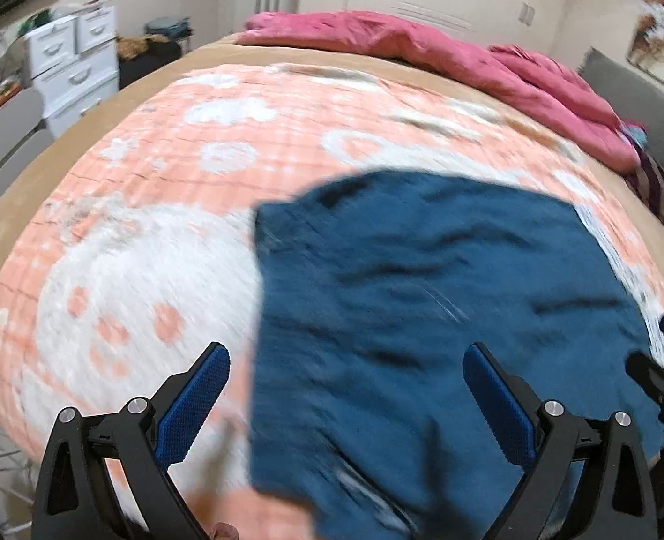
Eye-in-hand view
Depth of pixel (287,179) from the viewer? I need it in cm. Its depth is about 27.1 cm.
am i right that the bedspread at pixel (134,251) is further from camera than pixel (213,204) No
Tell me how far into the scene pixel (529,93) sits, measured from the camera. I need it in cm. 67.5 cm, roughly.
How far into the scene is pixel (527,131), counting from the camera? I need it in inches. That's 19.4 in.
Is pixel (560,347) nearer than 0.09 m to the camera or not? No
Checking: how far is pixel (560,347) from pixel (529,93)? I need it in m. They're about 0.962 m apart.
